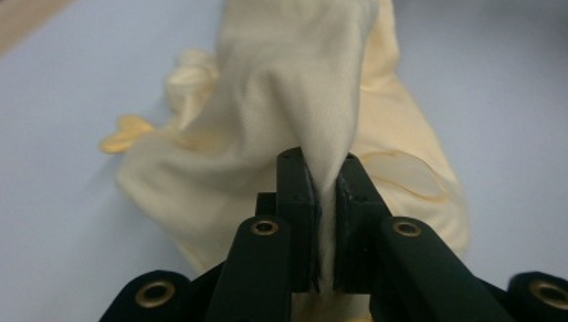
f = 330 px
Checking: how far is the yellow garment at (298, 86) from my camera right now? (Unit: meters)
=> About 0.10 meters.
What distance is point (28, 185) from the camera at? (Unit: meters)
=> About 0.24 meters.
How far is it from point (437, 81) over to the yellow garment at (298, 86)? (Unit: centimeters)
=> About 20 centimeters.
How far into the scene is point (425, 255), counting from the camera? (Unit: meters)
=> About 0.06 meters.
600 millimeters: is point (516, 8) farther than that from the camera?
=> No.
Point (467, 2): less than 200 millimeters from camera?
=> No.
